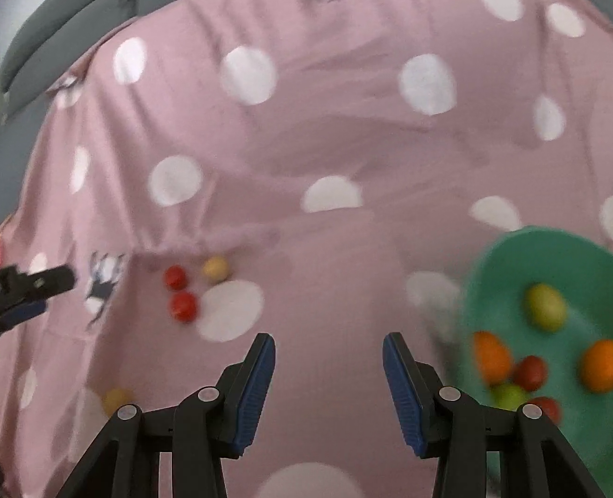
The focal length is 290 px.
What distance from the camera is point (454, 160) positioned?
305 millimetres

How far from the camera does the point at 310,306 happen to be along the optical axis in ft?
0.802

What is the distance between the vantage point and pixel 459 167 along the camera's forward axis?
0.308 meters

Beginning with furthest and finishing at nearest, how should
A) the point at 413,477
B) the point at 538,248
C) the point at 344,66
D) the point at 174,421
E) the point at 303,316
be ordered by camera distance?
the point at 344,66
the point at 303,316
the point at 538,248
the point at 413,477
the point at 174,421

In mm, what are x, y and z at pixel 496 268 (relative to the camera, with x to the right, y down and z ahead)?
(132, 12, 169)

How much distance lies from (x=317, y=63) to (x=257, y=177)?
0.509 feet

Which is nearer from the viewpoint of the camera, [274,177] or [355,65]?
[355,65]

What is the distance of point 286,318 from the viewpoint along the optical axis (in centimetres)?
24.1

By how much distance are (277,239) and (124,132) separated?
262 mm

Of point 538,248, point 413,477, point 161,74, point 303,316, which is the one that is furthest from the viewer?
point 161,74

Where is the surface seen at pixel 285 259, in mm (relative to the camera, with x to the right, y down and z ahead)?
(-21, 10, 287)

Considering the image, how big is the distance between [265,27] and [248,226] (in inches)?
8.93

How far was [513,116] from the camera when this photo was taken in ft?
0.882

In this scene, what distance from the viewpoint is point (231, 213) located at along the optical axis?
0.313 meters

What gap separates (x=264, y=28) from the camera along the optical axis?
9.75 inches

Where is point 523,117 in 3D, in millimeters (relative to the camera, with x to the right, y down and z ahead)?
(276, -178, 266)

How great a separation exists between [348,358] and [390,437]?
0.068 m

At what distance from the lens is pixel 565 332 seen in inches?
6.49

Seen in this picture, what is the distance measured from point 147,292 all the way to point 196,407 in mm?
260

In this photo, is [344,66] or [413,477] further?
[344,66]

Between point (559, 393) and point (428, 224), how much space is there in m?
0.222

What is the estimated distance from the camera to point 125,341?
234mm

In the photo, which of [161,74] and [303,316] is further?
[161,74]
